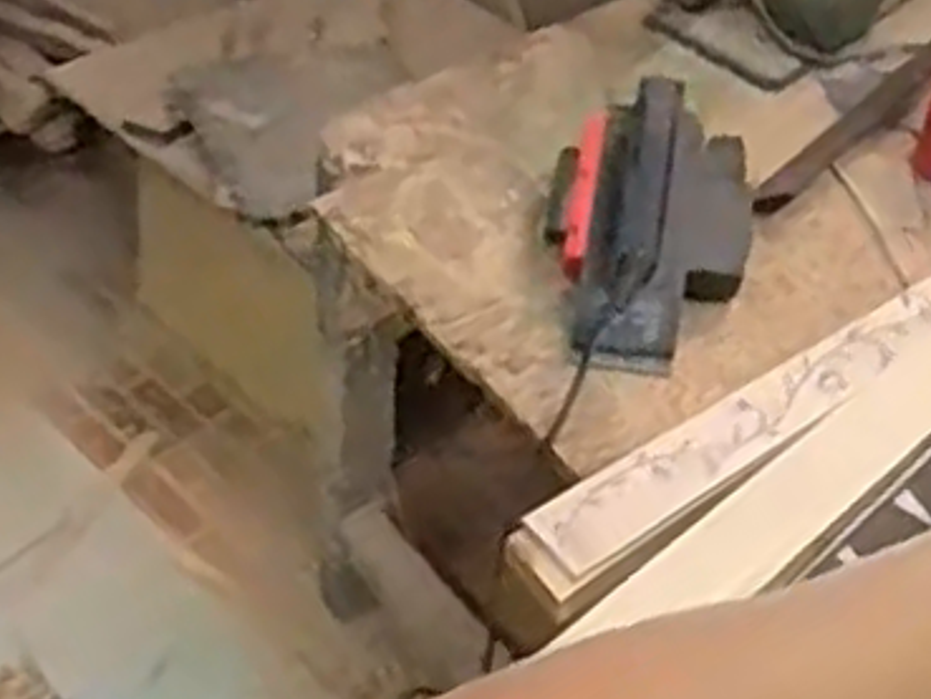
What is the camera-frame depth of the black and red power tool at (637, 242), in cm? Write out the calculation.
Edges: (652, 75), (652, 374)
Actual size across the line of sight ≈ 22.4 cm
Apparent size = 374 - 75 = 299 px
Focal length ≈ 1420 px
Distance from the camera = focal length × actual size / apparent size = 1420 × 22.4 / 299 = 106.4 cm
